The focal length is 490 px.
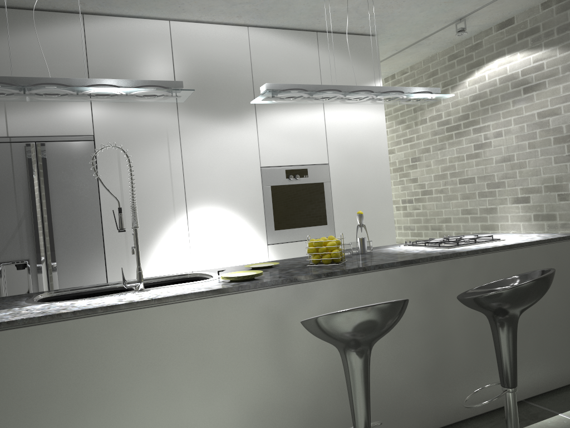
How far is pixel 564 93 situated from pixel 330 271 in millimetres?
3240

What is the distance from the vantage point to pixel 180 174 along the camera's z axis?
4.13m

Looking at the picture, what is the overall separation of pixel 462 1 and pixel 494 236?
6.95ft

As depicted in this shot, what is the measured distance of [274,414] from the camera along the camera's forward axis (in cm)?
237

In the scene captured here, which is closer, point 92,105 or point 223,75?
point 92,105

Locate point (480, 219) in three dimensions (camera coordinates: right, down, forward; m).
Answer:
(2.14, 0.06, 5.40)

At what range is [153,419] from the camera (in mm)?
2138

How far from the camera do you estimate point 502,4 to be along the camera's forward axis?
4.50 m

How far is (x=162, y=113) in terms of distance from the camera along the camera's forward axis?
13.4 feet

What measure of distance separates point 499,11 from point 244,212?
10.0ft

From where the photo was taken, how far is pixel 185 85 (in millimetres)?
4168

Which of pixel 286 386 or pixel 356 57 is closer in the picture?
pixel 286 386

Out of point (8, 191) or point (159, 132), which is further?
point (159, 132)

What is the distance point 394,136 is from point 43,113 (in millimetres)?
4415

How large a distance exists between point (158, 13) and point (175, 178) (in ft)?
4.41

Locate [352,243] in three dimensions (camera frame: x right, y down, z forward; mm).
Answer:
(467, 207, 3433)

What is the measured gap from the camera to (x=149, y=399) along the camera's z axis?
7.00 feet

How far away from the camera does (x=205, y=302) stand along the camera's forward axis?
225cm

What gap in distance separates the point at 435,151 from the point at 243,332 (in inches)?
171

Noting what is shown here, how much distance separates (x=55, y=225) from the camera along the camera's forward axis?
369 cm

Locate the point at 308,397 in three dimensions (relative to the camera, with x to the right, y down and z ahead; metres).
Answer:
(0.12, 0.91, 2.44)

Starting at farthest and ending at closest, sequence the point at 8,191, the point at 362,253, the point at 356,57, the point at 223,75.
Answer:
the point at 356,57
the point at 223,75
the point at 8,191
the point at 362,253

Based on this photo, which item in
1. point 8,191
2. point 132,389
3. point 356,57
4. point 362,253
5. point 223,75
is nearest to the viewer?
point 132,389
